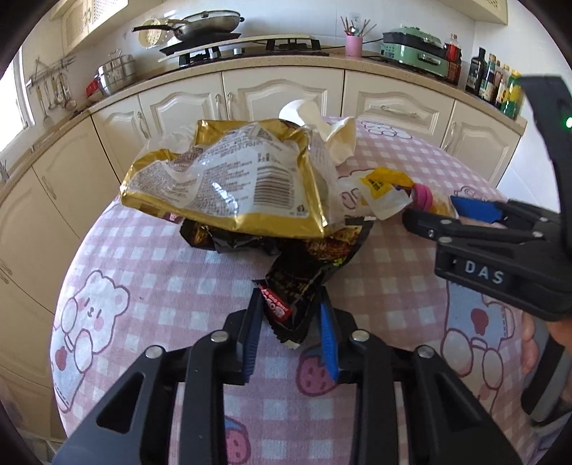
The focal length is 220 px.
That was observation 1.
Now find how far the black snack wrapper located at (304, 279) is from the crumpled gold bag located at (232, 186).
About 6.3cm, straight-line.
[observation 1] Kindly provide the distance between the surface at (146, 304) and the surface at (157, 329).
It comes to 2.2cm.
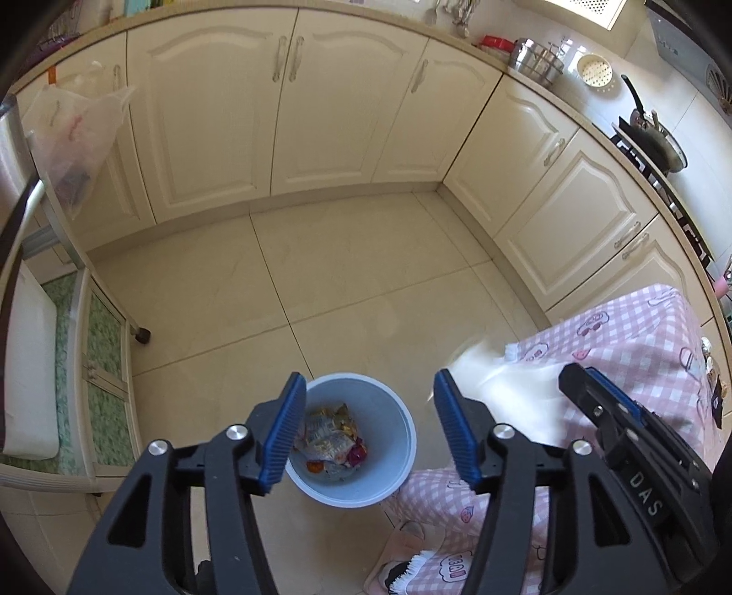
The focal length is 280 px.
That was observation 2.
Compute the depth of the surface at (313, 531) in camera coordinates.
53.9cm or so.
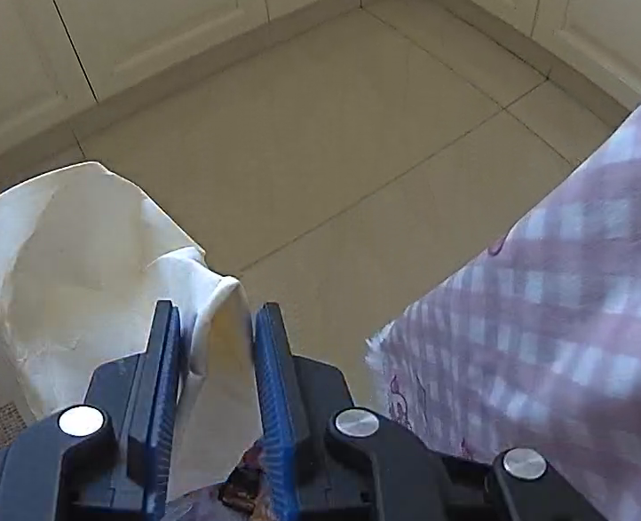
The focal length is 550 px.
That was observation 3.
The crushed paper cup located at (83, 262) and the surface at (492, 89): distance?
Roughly 115.8cm.
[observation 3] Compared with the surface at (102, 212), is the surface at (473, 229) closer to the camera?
Nope
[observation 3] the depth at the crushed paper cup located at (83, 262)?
Depth: 14.5cm.
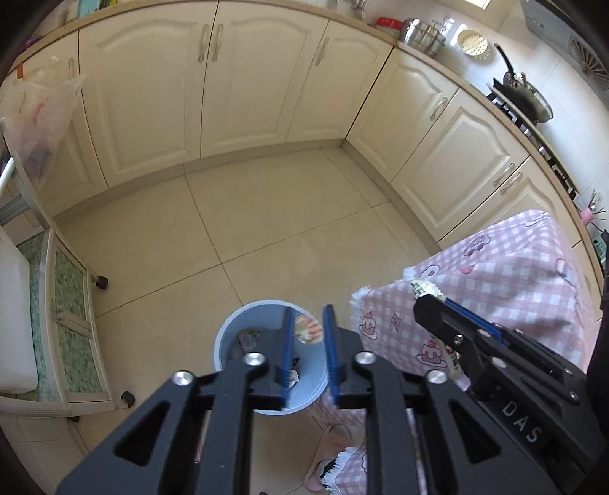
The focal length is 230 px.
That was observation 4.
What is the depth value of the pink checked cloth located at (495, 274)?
Close to 21.1cm.
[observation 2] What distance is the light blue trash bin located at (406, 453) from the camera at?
Approximately 47.1cm.
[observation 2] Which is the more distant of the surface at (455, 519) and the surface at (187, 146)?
The surface at (187, 146) lies farther out.
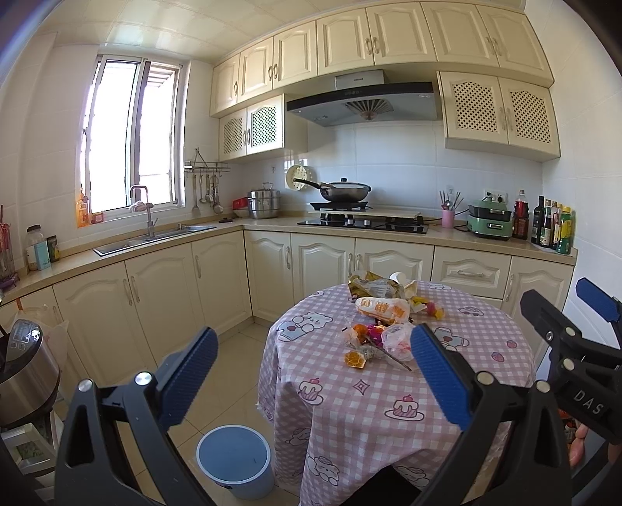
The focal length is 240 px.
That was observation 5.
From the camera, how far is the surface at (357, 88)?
Maybe 106.6cm.
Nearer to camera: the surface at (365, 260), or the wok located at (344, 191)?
The surface at (365, 260) is the nearer one.
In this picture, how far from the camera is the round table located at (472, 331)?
About 42.9cm from the camera.
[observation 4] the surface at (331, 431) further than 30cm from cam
Yep
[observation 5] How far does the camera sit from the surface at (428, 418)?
I'd estimate 24.3cm.
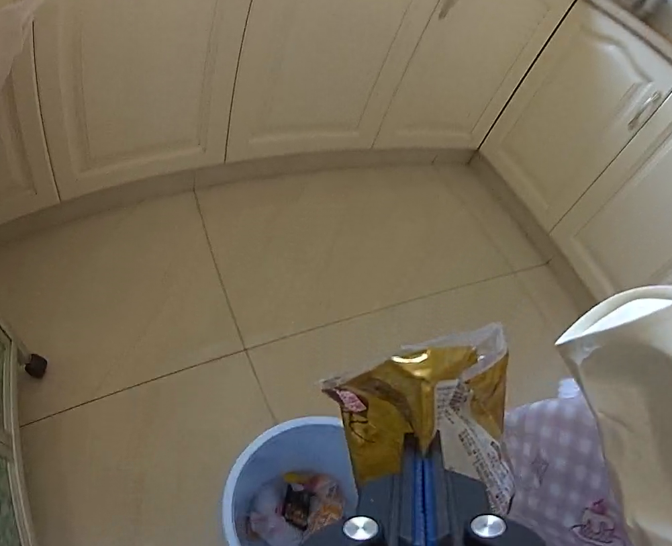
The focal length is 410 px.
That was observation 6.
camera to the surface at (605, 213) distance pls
Somewhere near 97.4cm.
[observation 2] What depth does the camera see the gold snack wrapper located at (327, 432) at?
That's 62.2cm.
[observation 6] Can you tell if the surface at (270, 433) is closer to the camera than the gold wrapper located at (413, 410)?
Nope
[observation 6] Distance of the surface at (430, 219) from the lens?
The camera is 118.9cm from the surface at (430, 219).
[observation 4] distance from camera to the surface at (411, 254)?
Maybe 109.7cm.
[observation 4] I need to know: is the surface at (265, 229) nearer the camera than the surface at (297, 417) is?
Nope
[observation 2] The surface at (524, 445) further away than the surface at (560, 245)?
Nope
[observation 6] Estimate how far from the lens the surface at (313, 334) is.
87.4cm from the camera.
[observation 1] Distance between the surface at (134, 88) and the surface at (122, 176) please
My estimate is 59.5cm.
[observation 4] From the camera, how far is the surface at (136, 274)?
It's 65.5cm away.
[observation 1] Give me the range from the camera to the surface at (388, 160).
Roughly 23.3cm from the viewpoint.
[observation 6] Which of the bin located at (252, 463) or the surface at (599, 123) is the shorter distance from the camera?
Pretty sure it's the bin located at (252, 463).
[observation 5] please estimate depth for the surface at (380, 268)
It's roughly 120.5cm from the lens.
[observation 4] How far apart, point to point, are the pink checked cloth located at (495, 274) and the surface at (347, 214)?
Somewhere around 90.7cm.
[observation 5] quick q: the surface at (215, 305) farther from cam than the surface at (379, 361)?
Yep
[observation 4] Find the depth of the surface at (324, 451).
54.3cm or so.
